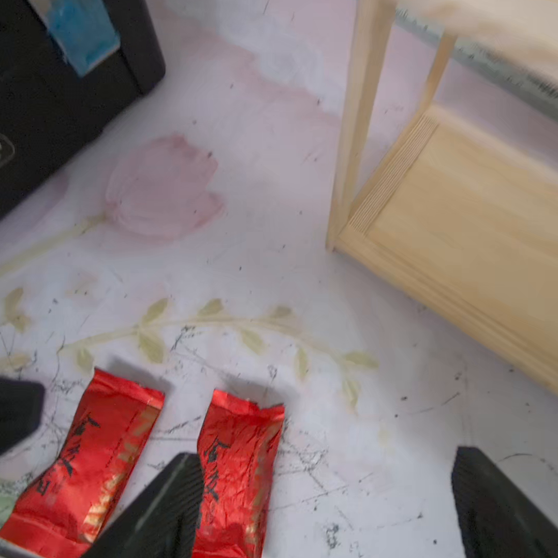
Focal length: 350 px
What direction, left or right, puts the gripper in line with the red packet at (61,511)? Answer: I'd say left.
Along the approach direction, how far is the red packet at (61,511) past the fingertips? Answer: The red packet at (61,511) is 6.9 cm ahead.
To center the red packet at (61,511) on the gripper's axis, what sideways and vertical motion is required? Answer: It's 16.7 cm left and 13.7 cm down.
